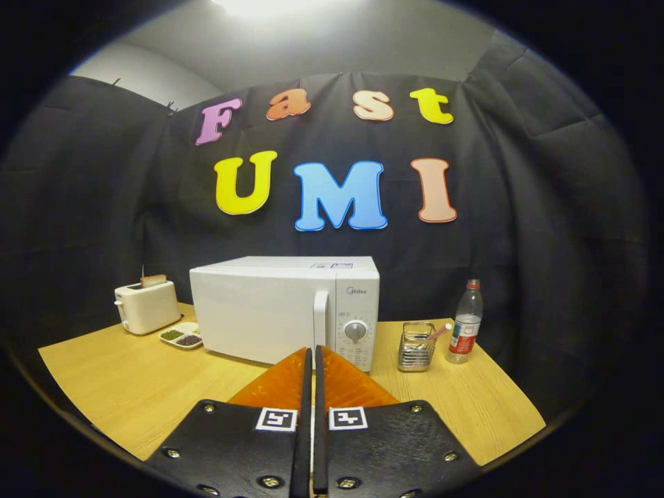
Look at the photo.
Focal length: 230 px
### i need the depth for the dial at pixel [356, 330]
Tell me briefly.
The dial at pixel [356, 330] appears at a camera distance of 35.9 cm.

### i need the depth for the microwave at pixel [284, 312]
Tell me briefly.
The microwave at pixel [284, 312] appears at a camera distance of 37.9 cm.

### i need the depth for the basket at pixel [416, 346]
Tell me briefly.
The basket at pixel [416, 346] appears at a camera distance of 37.8 cm.

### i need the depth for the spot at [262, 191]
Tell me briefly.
The spot at [262, 191] appears at a camera distance of 84.3 cm.

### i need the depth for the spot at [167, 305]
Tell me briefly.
The spot at [167, 305] appears at a camera distance of 56.1 cm.

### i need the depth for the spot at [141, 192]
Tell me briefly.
The spot at [141, 192] appears at a camera distance of 82.7 cm.

